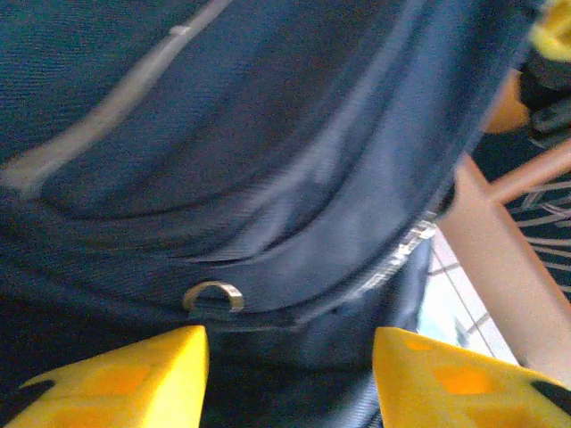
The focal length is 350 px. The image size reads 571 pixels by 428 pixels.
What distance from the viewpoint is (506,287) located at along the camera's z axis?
66.6 cm

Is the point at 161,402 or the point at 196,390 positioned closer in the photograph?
the point at 161,402

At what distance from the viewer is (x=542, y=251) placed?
0.63 m

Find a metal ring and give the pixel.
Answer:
(212, 296)

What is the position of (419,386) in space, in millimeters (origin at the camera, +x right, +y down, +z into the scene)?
(25, 32, 65)

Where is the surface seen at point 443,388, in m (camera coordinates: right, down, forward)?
(0.029, 0.031, 0.063)

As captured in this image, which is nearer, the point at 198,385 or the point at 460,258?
the point at 198,385

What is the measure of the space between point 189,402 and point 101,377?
21 millimetres

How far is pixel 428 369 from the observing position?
6.9cm

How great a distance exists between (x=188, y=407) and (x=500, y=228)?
2.429 ft

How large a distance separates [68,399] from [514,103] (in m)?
0.81

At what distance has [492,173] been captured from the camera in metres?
0.69

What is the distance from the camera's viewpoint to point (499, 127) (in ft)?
2.24

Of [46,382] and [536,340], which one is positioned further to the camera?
[536,340]

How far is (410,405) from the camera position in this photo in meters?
0.07

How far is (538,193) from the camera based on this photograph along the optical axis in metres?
0.64

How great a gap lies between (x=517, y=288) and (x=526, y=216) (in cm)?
13.6

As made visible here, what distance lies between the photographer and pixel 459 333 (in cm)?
48.9
